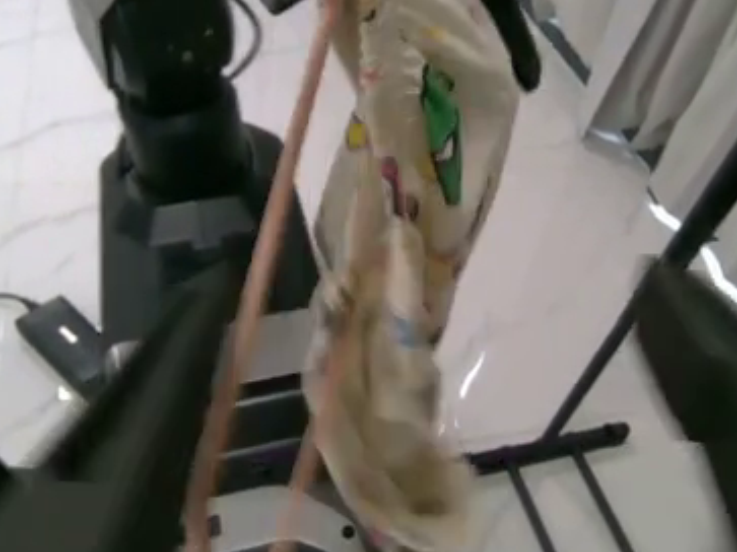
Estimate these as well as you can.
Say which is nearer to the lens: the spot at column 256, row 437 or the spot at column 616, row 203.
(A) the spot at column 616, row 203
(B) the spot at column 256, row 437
B
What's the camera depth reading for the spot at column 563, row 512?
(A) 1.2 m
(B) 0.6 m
A
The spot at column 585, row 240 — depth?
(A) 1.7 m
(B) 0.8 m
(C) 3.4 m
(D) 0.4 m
A
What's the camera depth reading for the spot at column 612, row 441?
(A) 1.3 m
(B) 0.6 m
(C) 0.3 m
A
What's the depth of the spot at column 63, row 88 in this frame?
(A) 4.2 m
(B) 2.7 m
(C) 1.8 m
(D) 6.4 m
C
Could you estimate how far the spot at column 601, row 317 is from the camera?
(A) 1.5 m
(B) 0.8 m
A
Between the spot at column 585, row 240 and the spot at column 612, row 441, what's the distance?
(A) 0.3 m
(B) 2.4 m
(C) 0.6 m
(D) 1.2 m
C
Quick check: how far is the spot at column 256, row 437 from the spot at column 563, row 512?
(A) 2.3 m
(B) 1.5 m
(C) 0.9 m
C
